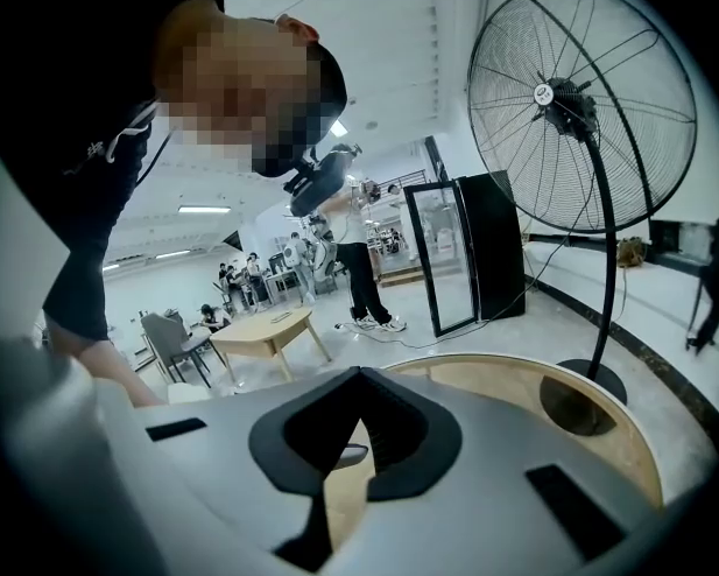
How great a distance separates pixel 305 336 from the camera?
6.732 ft

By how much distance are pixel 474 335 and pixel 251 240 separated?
5.879m

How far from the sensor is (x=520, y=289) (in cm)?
105.9

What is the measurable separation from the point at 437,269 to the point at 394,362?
27.68 inches

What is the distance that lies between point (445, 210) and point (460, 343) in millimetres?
931

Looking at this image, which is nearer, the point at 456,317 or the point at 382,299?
the point at 456,317

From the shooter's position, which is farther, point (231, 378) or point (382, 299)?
point (382, 299)

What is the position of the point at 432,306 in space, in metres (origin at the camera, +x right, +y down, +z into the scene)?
(0.517, 0.129, 1.179)

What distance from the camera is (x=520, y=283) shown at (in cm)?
104.8

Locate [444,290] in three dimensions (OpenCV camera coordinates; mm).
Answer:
(607, 23, 1179)

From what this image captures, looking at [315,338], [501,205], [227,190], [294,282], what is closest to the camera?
[501,205]

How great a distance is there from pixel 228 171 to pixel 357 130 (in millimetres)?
2634

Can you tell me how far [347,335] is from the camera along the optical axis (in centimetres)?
179.4

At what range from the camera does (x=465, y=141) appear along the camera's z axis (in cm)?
199.2

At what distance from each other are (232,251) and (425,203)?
6.666 metres

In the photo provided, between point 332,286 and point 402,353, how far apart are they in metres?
3.535

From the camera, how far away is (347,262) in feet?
5.111

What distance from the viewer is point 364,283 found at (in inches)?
61.72

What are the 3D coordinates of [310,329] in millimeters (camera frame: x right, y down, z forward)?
(-380, 322, 1322)

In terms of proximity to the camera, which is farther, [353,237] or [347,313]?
[347,313]

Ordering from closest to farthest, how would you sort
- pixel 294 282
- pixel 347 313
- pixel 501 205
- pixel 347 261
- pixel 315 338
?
pixel 501 205, pixel 315 338, pixel 347 261, pixel 347 313, pixel 294 282

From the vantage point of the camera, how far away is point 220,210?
3.326 m

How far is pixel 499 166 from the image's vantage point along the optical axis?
164.4cm
